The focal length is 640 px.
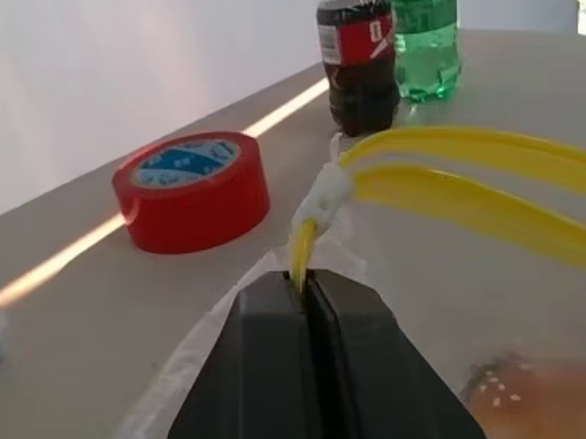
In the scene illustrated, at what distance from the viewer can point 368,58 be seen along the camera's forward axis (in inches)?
21.40

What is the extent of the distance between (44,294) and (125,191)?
3.75 inches

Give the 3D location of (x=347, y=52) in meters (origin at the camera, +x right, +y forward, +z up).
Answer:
(0.045, 0.542, 0.139)

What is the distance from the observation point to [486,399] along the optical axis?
0.257 metres

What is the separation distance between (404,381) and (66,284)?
0.425 metres

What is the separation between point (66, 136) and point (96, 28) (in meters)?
0.145

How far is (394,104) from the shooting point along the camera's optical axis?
0.579m

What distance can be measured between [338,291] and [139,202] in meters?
0.378

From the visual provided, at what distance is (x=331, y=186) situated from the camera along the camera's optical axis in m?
0.107

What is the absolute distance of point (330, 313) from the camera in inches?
3.12

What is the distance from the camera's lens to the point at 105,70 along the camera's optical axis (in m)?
0.838

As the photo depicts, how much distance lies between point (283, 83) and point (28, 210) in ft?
1.112

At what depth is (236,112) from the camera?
0.711 metres

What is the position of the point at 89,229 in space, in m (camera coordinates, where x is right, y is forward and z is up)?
(-0.171, 0.525, -0.009)

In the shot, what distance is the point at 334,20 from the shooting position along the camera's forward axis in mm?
536

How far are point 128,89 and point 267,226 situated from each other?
0.482m

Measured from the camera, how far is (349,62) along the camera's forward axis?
547 mm

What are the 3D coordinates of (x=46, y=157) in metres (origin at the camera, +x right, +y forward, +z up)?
(-0.324, 0.816, 0.082)
